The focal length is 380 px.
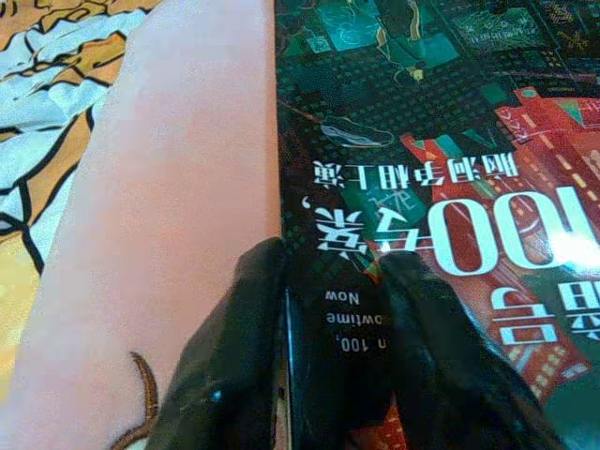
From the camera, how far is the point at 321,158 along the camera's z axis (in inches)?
4.67

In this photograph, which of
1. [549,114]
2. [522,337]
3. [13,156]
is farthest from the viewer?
[13,156]

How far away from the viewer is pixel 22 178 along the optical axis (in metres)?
0.302

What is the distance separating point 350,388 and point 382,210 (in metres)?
0.050

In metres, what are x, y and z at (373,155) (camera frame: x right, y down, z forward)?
(0.021, -0.023, 0.119)

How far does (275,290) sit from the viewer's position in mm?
77

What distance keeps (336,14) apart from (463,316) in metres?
0.125

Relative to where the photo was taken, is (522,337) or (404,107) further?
(404,107)

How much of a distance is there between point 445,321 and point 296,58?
10.7 centimetres

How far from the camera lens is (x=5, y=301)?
0.224 m

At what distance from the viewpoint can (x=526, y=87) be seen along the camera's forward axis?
0.127 metres

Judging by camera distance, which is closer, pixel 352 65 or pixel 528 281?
pixel 528 281

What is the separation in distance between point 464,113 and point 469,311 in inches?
2.62

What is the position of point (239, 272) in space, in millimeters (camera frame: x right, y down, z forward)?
(-14, 9, 84)

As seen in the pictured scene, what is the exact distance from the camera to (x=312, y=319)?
9.7 centimetres

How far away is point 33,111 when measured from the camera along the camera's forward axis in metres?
0.370

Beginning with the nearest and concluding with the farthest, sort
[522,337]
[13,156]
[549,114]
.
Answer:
[522,337], [549,114], [13,156]

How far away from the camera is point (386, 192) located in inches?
4.50

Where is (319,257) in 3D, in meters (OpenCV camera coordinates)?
(0.004, 0.008, 0.107)

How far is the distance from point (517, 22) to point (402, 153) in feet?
0.246

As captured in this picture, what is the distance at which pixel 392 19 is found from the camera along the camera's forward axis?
5.64 inches

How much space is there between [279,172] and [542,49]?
104 millimetres

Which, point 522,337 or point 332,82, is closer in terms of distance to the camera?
point 522,337
